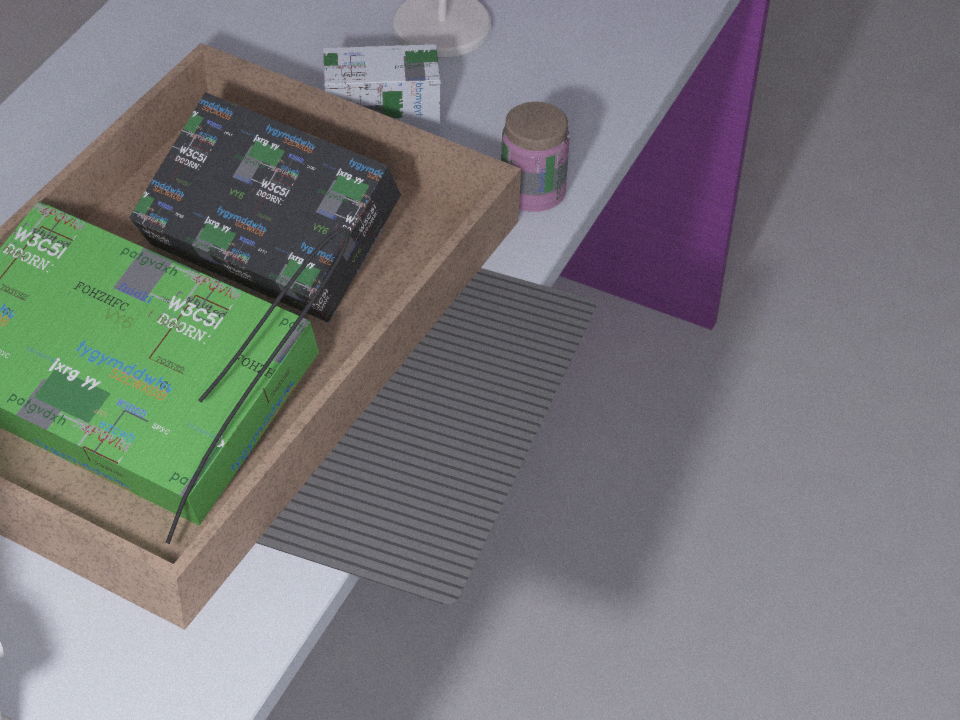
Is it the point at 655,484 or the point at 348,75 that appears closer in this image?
the point at 348,75

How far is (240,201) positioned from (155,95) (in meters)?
0.206

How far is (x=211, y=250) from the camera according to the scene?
1.866 meters

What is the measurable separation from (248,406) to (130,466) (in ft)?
0.386

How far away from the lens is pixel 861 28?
3.356m

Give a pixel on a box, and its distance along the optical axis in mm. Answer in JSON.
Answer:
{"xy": [265, 204], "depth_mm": 1874}

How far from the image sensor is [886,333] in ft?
9.352

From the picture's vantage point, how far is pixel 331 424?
5.753 ft

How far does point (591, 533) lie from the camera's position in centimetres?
258.2

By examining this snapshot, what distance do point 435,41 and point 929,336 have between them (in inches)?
41.13

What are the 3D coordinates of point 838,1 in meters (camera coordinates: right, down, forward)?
(0.647, -0.647, 3.408)

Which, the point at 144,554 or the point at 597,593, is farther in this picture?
the point at 597,593

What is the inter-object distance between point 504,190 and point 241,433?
1.307ft

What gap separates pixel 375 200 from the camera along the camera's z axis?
1.872 m

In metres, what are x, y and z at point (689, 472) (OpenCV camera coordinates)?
(0.295, 0.158, 2.659)

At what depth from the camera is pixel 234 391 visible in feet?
5.644

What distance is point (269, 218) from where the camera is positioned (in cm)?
186.7

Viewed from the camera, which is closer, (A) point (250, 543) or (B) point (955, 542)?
(A) point (250, 543)
